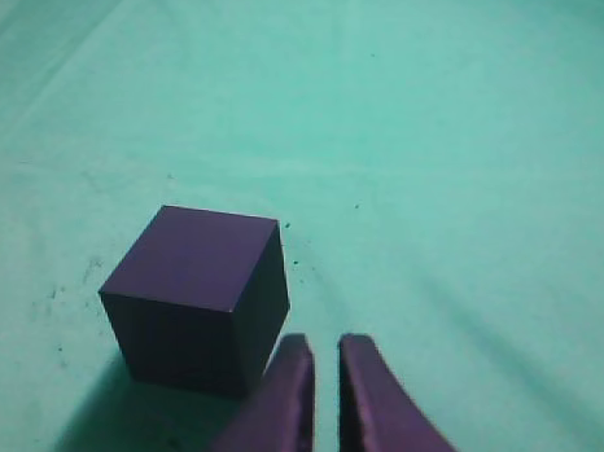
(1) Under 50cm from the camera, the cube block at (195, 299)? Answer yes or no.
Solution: yes
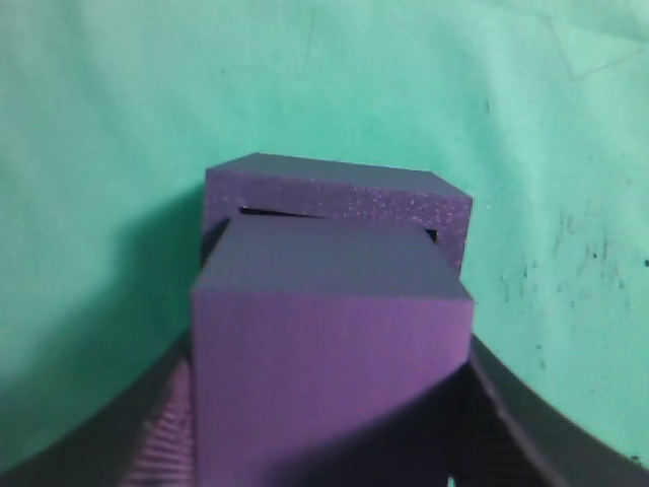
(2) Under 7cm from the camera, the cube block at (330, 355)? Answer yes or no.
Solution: no
